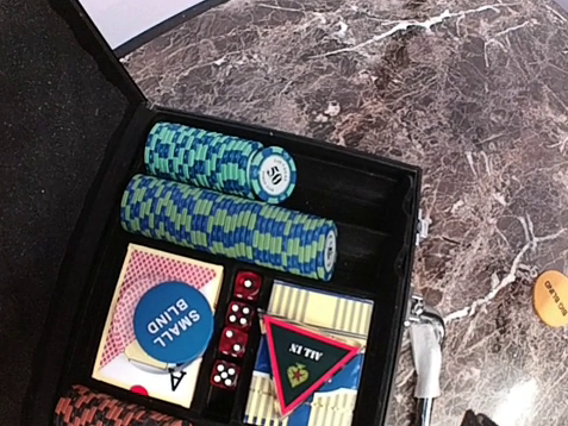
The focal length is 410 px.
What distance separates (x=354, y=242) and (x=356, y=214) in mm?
24

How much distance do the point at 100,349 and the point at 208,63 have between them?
0.828 feet

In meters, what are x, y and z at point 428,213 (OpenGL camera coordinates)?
(0.113, 0.000, -0.309)

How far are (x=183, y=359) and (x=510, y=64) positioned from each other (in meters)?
0.432

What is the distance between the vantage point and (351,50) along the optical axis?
1.204 feet

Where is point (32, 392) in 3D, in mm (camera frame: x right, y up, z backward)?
(-153, -106, -198)

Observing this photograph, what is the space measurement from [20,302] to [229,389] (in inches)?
5.35

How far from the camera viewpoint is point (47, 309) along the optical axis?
0.217 meters

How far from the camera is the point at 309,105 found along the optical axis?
0.338 m

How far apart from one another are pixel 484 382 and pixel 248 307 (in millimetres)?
184

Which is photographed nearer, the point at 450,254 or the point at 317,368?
the point at 317,368

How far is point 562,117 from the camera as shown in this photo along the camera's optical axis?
36.9 cm

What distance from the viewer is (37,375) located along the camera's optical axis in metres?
0.202

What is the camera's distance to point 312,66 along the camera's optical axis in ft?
1.164

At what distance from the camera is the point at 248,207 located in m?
0.250

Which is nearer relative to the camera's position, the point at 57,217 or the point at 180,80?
the point at 57,217

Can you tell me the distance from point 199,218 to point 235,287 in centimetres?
5.0

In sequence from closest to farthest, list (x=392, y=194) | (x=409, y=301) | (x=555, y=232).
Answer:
1. (x=409, y=301)
2. (x=392, y=194)
3. (x=555, y=232)

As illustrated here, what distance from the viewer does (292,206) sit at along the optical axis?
0.959ft

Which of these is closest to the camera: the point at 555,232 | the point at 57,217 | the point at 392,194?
the point at 57,217

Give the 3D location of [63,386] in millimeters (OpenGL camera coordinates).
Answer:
(-132, -101, -204)

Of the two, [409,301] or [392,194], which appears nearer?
[409,301]

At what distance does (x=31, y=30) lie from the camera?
18.4 centimetres
